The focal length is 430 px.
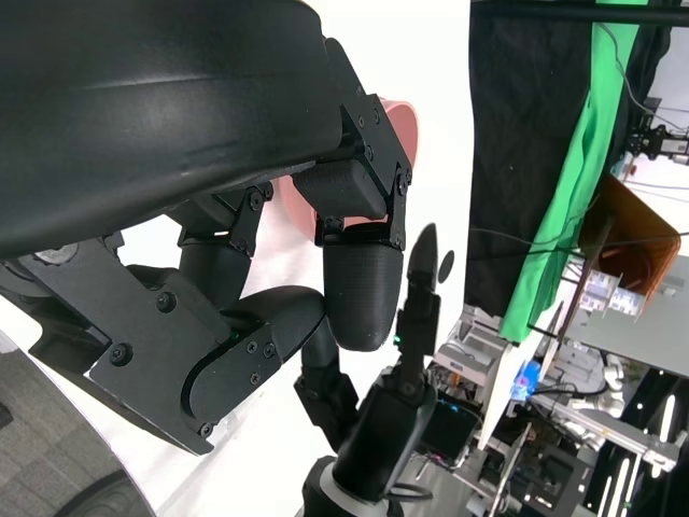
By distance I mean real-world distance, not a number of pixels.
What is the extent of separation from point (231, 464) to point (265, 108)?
15.47 inches

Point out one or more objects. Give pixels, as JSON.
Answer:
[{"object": "single bowl", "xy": [401, 124]}]

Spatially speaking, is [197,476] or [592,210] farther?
[592,210]

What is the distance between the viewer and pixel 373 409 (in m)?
0.274

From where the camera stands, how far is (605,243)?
946 millimetres

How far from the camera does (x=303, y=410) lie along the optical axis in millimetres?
471

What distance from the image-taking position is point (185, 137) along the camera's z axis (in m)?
0.065

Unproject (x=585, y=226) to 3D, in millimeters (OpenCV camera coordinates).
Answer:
(586, -79, 1059)

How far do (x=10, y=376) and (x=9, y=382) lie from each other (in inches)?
0.42

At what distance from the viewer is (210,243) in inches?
5.31

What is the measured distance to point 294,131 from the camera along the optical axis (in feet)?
0.276

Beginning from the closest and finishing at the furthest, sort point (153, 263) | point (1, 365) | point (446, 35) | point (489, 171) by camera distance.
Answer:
point (153, 263), point (446, 35), point (1, 365), point (489, 171)

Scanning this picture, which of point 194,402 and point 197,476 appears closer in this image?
point 194,402

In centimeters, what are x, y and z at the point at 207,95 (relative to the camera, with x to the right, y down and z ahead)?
(-2.2, -2.6, 6.7)

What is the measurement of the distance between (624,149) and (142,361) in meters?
1.282

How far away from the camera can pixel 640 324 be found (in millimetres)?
1208

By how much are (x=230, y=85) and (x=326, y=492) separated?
25.6 centimetres

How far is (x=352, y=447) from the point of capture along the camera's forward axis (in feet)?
0.888
